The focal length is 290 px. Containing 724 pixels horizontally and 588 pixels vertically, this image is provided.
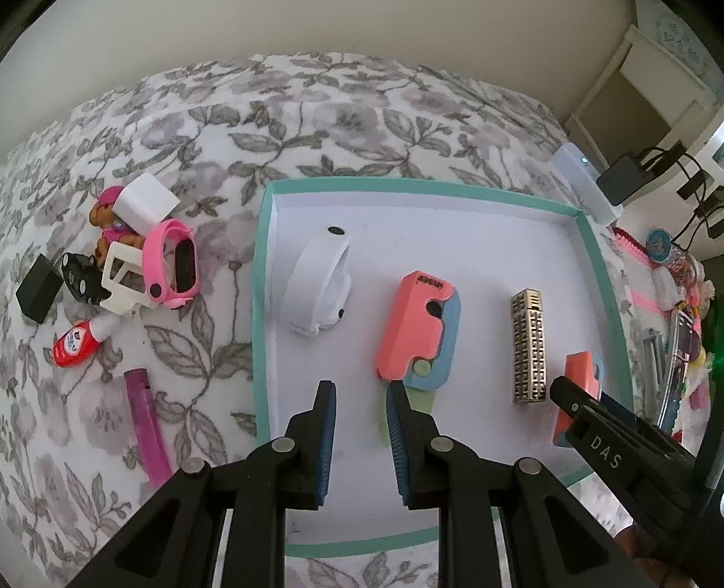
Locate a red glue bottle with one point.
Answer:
[77, 347]

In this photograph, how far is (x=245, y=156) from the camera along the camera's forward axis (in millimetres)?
227

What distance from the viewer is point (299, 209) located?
20.8cm

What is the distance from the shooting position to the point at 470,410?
6.79 inches

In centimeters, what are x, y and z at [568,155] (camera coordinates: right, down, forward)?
(25.6, -17.8, 26.9)

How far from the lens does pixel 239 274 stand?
7.44 inches

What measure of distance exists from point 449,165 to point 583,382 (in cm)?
21.9

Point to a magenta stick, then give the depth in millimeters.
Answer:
[146, 426], 135 millimeters

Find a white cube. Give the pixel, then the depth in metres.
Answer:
(146, 204), 0.161 metres

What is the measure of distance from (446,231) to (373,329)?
0.10m

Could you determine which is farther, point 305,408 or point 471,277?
point 471,277

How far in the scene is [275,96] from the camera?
265mm

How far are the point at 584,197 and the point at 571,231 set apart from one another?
0.320 feet

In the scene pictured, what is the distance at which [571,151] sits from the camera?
0.27 metres

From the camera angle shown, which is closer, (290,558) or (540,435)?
(290,558)

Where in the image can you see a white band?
(318, 278)

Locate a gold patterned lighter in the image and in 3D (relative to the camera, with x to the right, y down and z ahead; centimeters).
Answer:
[529, 345], at (11.3, 3.3, 17.3)

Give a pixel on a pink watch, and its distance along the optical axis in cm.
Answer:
[173,263], 18.4 cm

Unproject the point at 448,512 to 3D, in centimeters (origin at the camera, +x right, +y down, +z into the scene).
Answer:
(2.1, 5.1, 5.3)

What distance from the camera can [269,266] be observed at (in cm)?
18.0

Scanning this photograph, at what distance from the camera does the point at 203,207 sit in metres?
0.20

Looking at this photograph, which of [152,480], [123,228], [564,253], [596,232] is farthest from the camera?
[596,232]

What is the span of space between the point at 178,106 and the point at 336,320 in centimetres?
33.2
